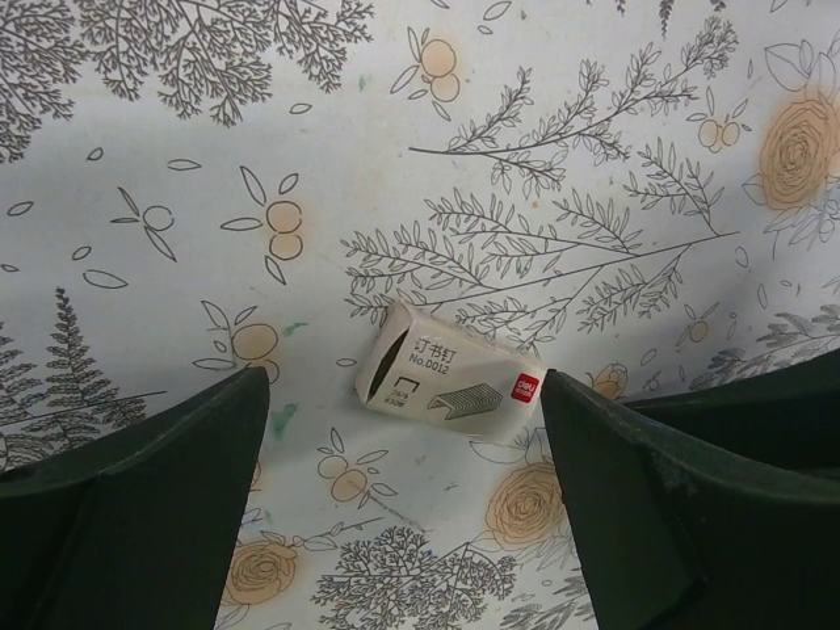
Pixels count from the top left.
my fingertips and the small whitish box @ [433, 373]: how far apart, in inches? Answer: 0.3
